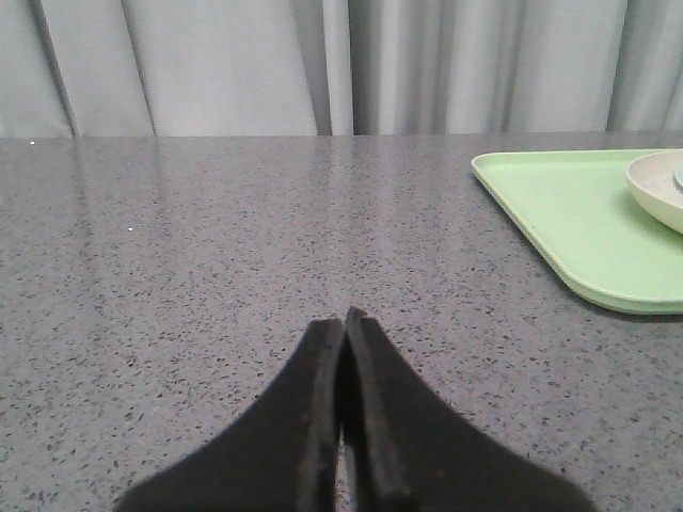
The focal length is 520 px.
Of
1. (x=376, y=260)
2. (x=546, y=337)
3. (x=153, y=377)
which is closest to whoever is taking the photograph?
(x=153, y=377)

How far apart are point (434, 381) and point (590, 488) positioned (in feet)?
0.229

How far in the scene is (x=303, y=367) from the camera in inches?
3.73

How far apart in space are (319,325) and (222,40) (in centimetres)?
54.6

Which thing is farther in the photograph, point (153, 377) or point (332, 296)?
point (332, 296)

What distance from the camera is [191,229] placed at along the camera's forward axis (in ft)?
1.247

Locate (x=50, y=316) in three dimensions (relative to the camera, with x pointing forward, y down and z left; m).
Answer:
(0.280, 0.045, 0.155)

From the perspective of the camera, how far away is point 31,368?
0.790ft

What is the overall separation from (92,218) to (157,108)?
25.9cm

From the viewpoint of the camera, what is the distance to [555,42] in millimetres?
607

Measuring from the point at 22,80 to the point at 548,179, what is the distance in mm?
574

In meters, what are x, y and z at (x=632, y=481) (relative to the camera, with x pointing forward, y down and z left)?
(0.181, 0.086, -0.100)

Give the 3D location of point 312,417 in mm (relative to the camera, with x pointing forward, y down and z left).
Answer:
(76, 27, 4)

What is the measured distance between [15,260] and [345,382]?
12.32 inches

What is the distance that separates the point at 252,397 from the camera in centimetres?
22.1

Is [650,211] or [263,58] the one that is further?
[263,58]

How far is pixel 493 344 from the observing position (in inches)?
9.90

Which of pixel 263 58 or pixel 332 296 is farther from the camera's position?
pixel 263 58

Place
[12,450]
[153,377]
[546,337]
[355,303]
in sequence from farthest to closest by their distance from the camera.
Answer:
[355,303] > [546,337] > [153,377] > [12,450]

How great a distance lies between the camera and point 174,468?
0.063 m

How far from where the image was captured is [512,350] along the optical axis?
0.811 feet

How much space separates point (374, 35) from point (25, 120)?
421 mm

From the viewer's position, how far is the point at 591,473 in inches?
7.25
